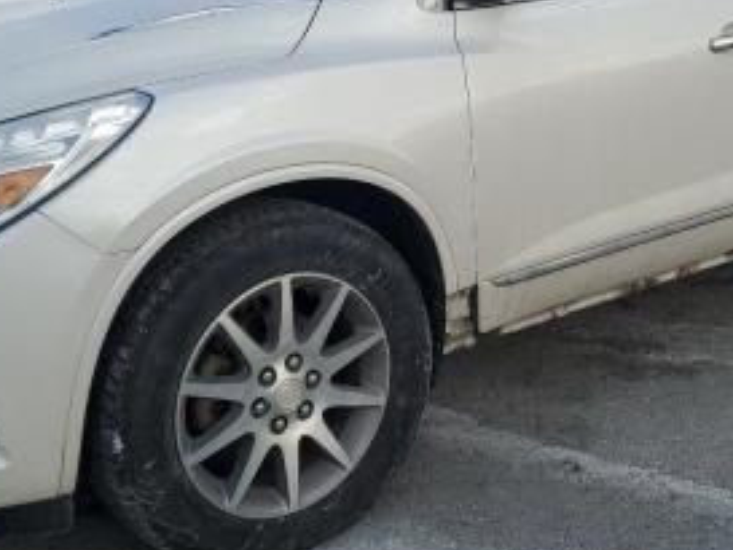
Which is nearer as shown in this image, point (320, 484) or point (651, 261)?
point (320, 484)

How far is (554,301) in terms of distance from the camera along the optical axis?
385 cm

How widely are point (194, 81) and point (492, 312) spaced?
41.3 inches

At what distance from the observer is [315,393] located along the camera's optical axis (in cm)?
333

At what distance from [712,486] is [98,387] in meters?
1.60

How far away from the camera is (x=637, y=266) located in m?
3.97

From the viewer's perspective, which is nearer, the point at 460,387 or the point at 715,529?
the point at 715,529

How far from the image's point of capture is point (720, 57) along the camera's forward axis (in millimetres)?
3933

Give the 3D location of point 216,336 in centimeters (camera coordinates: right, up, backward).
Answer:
(-33, -13, -317)

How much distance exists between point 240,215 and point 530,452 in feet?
3.97

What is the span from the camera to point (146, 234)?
9.78ft

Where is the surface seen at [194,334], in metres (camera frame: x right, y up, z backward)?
(-0.36, -0.12, -3.08)

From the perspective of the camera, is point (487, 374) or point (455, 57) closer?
point (455, 57)

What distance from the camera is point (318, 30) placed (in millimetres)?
3336

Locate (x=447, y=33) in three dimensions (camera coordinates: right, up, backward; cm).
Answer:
(20, 59, -347)

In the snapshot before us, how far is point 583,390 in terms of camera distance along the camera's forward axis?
4320mm

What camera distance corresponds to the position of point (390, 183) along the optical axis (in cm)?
336

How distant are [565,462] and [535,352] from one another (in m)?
0.81

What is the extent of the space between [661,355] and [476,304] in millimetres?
1126

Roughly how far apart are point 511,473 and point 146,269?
49.0 inches

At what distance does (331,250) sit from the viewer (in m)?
3.27
